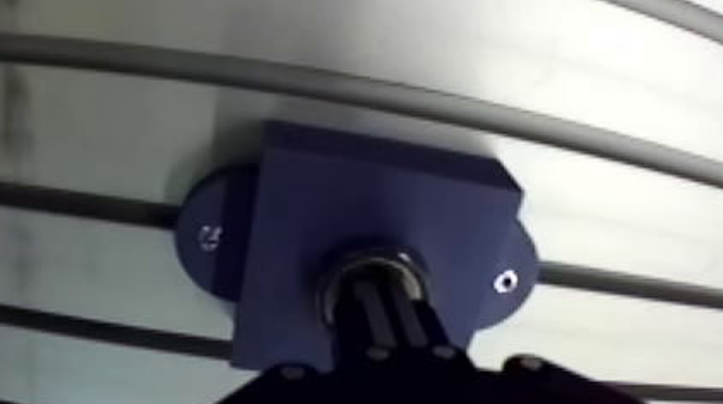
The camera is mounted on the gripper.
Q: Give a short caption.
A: A dark gripper reaches toward a dark-blue block with rounded ends on a pale, ridged surface.
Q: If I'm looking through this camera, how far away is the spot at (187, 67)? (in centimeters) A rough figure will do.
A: Around 19 cm.
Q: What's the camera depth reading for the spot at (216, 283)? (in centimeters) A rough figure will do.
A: Around 20 cm.
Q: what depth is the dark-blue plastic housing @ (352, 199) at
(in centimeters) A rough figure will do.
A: Around 18 cm.
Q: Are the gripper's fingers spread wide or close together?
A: The gripper's fingers are close together.
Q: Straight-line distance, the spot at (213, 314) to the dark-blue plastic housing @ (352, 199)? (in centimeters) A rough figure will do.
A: Around 7 cm.
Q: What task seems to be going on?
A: The gripper seems to be working at the round, metal-rimmed opening in a dark-blue part.
